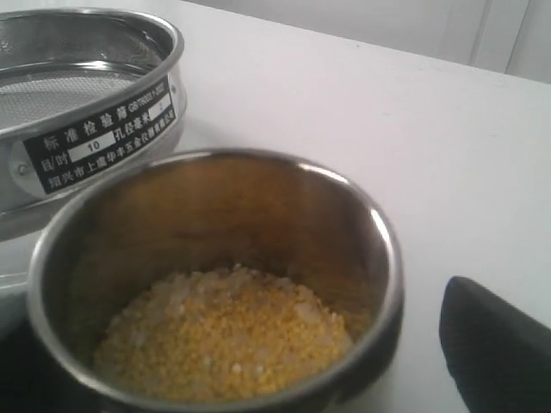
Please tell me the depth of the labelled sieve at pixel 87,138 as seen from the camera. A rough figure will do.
Looks like 18 centimetres.
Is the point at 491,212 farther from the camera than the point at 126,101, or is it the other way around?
I'd go with the point at 491,212.
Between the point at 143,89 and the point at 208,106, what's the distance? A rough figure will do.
The distance is about 13 centimetres.
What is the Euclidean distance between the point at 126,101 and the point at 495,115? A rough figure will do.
About 26 centimetres, straight-line.
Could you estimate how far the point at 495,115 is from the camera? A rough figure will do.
About 32 centimetres.
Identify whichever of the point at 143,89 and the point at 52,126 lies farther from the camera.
The point at 143,89, it's more distant.
